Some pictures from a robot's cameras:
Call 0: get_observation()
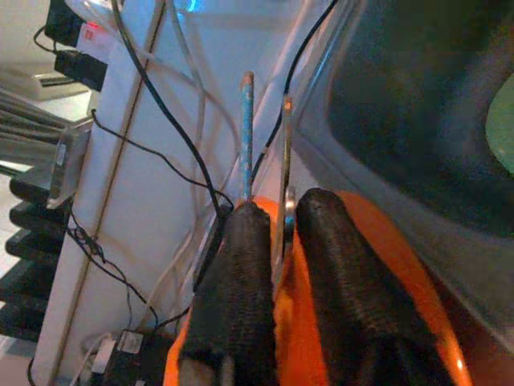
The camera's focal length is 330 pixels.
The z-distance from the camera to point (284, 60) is 43.3 centimeters.
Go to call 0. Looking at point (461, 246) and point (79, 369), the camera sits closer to point (461, 246).
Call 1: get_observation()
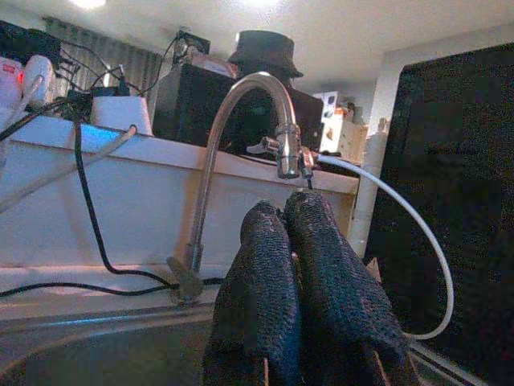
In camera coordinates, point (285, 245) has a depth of 7.3 centimeters.
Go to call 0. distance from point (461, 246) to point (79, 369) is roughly 73.6 centimeters
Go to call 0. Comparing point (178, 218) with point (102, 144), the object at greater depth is point (178, 218).
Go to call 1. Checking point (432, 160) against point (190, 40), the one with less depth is point (432, 160).
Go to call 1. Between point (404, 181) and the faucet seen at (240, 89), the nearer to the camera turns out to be the faucet seen at (240, 89).
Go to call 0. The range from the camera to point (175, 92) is 42.5 centimeters.
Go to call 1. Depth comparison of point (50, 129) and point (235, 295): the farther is point (50, 129).
